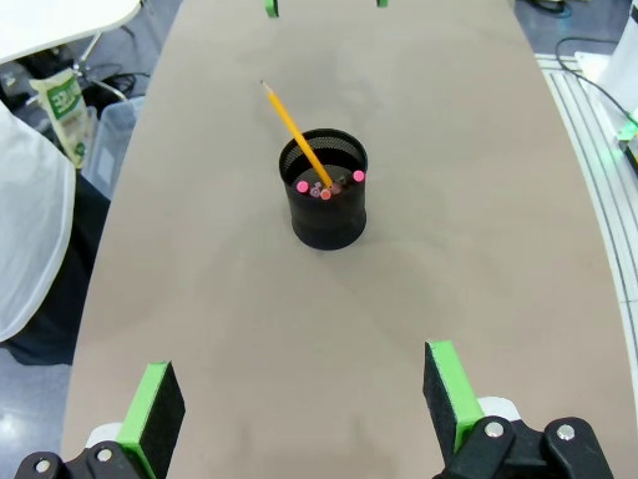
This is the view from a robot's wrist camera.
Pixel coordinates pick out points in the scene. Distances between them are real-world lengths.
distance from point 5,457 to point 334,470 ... 1.575m
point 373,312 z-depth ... 0.445m
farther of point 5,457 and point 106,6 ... Point 5,457
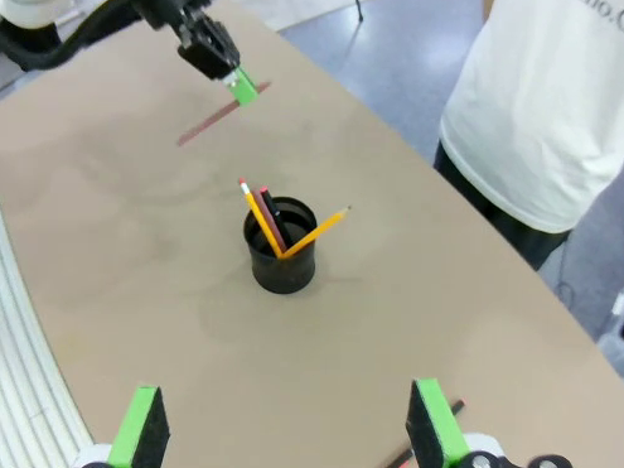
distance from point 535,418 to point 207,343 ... 0.423m
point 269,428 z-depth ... 0.491m
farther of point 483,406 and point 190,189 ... Point 190,189
